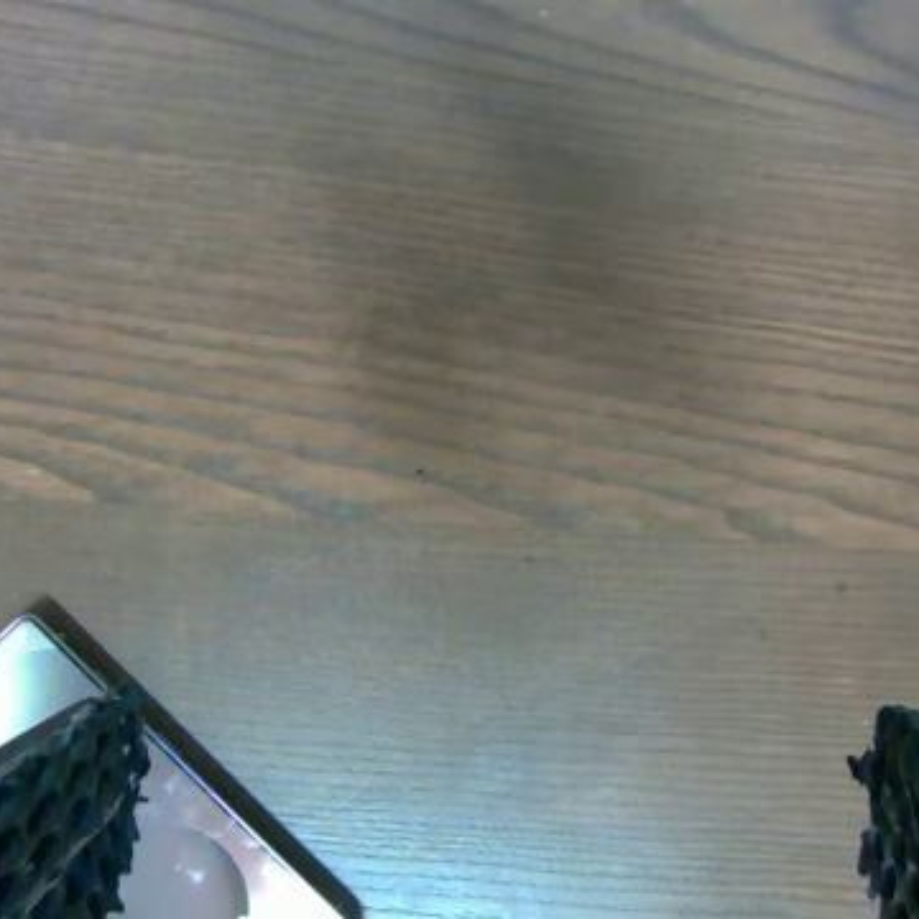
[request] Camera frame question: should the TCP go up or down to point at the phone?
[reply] down
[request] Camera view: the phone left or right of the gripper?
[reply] left
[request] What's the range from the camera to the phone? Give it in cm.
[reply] 28
